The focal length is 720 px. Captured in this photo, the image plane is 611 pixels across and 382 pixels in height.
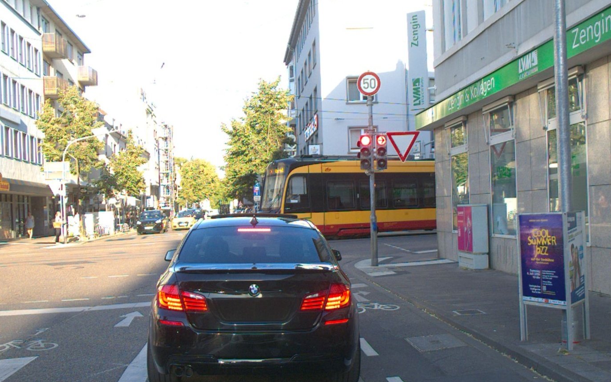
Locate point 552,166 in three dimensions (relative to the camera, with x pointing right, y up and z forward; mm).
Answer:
(4189, 396, 12429)

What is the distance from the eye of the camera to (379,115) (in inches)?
1866

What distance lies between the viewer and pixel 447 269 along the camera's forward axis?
15.8 meters

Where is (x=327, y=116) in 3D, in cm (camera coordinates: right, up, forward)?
(141, 462, 4711)

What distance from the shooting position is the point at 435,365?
6943 millimetres

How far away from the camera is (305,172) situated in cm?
3043

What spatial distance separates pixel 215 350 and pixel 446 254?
1370cm

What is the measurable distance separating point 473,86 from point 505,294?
509cm

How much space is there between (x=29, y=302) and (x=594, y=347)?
9056mm

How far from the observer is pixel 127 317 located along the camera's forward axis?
34.2 ft

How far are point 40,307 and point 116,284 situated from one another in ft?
11.8

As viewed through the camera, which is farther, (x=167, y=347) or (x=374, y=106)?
(x=374, y=106)

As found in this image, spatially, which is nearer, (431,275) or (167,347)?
(167,347)

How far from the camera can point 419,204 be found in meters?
33.1

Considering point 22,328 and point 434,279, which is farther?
point 434,279

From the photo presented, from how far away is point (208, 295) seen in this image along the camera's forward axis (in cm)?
558

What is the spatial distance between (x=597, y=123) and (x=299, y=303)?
6.92 meters

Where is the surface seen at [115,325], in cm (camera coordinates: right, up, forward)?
(-258, -173, 961)

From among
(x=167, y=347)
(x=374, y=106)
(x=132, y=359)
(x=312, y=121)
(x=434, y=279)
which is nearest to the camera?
(x=167, y=347)

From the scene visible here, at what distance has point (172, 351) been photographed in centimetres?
537

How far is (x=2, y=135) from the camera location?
42687mm

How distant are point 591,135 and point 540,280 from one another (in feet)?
14.5

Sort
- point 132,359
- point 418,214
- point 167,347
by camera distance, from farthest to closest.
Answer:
point 418,214
point 132,359
point 167,347
